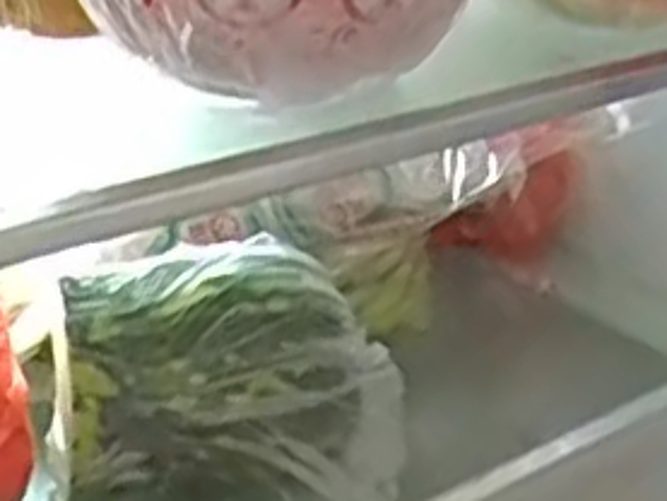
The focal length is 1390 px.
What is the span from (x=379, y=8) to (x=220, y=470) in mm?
180

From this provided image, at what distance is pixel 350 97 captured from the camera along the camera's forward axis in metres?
0.436

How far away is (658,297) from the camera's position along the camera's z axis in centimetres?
72.2

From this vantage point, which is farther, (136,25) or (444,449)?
(444,449)

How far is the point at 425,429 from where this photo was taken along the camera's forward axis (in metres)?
0.729

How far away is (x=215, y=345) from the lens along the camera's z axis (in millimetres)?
484

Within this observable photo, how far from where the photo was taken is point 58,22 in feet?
1.636

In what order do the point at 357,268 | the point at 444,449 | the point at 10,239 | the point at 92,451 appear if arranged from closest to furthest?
1. the point at 10,239
2. the point at 92,451
3. the point at 357,268
4. the point at 444,449

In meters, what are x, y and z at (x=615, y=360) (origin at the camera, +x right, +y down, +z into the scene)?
(0.131, 0.051, 0.652)

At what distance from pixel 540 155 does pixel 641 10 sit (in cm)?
15.2

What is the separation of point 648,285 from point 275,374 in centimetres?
29.4

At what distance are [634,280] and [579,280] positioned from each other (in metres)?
0.031

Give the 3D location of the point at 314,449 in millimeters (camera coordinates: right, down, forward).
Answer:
(-7, 69, 492)

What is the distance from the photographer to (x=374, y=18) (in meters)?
0.414

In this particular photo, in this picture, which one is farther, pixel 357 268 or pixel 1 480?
pixel 357 268

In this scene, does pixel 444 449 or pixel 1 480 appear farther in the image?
pixel 444 449

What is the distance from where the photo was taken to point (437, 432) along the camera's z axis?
724 mm

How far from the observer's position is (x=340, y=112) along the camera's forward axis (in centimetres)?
43.9

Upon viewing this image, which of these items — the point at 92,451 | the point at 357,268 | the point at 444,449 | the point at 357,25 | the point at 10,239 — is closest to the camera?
the point at 10,239

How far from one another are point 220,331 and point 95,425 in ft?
0.175

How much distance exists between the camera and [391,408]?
1.727ft

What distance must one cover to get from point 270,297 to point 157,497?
3.30 inches

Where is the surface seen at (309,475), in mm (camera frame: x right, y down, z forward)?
(-9, 79, 496)
